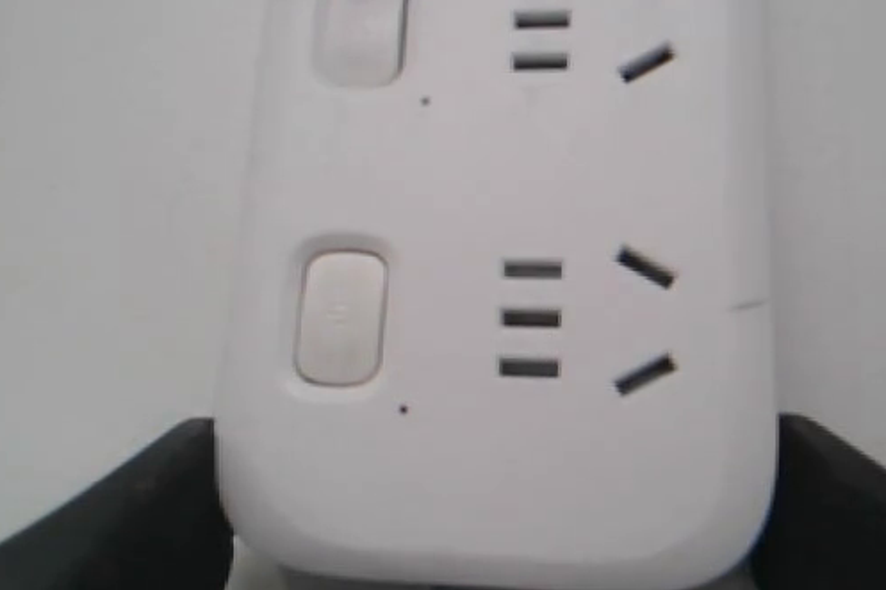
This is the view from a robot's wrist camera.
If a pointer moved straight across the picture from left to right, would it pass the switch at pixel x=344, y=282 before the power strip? Yes
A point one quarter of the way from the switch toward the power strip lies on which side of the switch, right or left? Right
